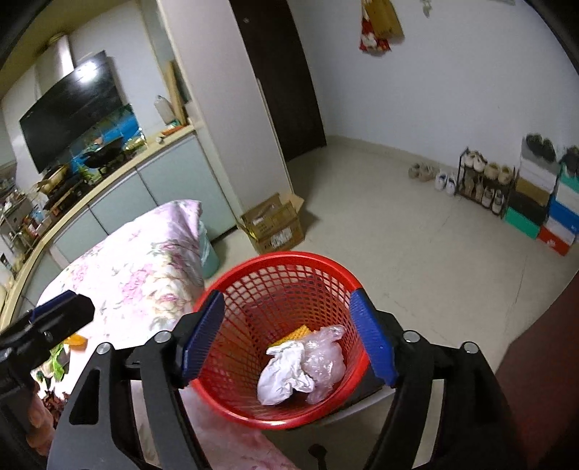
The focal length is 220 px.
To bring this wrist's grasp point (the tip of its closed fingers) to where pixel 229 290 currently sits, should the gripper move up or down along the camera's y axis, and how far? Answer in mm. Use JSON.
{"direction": "down", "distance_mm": 33}

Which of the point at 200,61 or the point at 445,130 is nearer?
the point at 200,61

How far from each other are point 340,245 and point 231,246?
68.1 cm

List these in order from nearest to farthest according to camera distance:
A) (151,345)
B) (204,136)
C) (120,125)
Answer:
1. (151,345)
2. (204,136)
3. (120,125)

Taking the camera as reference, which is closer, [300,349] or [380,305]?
[300,349]

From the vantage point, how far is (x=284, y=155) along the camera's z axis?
2.13 meters

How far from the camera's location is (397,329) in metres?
0.08

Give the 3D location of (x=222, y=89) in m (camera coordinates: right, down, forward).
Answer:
(-0.289, -0.654, 0.792)

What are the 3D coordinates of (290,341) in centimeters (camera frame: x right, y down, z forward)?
(0.4, 15.1, 29.7)

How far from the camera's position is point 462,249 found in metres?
0.90

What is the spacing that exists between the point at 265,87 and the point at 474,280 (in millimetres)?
2105

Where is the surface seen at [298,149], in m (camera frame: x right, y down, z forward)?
(0.106, -0.912, 2.176)

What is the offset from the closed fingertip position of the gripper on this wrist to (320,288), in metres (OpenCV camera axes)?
(0.042, 0.030, 0.153)

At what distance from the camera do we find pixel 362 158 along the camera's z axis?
1845 mm

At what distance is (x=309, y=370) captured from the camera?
25.6cm

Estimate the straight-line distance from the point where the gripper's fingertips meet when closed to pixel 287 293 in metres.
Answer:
0.19

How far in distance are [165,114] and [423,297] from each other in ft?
6.24

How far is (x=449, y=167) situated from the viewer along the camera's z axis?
1.32 meters

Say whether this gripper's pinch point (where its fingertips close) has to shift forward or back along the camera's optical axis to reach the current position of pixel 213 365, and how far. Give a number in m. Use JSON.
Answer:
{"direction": "forward", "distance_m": 0.095}

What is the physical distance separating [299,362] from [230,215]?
1278mm

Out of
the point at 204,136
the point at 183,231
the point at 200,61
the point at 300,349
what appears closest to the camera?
the point at 300,349

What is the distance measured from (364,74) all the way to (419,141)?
2.336ft

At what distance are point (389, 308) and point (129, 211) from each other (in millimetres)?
1399

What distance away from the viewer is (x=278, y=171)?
116.0 centimetres

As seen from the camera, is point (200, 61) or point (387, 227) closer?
point (200, 61)

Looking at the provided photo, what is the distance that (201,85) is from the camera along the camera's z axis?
2.420 ft

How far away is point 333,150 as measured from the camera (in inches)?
83.16
